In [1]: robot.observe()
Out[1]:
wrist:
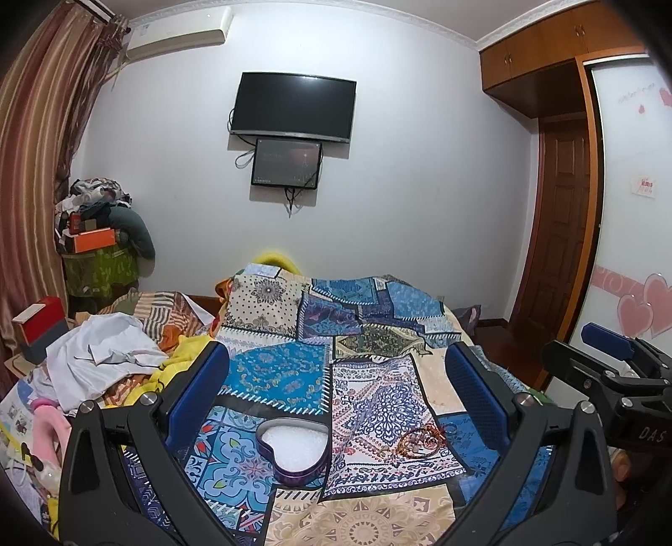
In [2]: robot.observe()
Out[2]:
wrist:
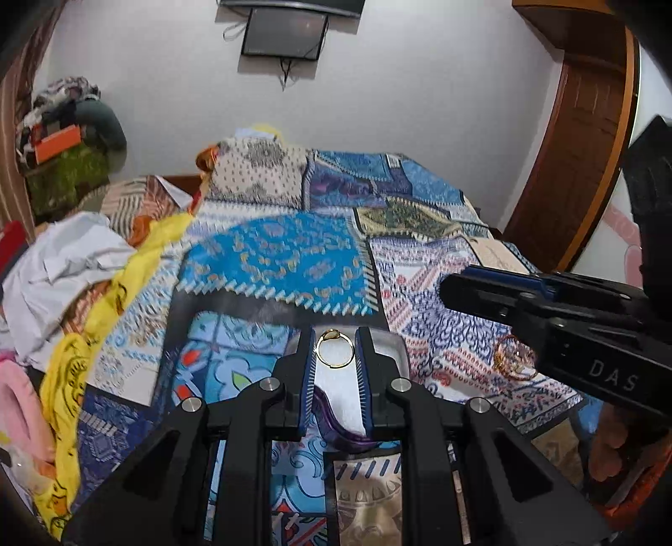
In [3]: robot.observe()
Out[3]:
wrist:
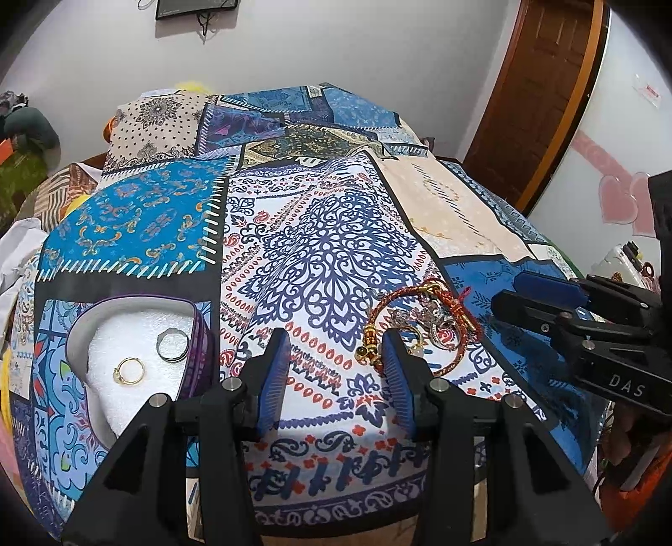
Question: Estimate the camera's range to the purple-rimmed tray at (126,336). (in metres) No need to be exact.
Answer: 0.1 m.

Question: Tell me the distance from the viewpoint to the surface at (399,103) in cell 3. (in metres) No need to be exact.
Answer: 1.5 m.

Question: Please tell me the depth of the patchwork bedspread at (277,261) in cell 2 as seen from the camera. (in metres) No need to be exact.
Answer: 0.3 m.

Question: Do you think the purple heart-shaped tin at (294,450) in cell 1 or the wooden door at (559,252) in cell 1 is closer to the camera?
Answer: The purple heart-shaped tin.

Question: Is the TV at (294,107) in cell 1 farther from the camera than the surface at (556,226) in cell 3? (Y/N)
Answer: Y.

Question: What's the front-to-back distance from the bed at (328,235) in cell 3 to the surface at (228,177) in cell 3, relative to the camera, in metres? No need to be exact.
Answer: 0.1 m.

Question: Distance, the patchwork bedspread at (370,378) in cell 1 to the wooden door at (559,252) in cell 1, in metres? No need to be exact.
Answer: 2.0 m.

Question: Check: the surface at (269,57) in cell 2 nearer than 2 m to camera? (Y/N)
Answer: Y.

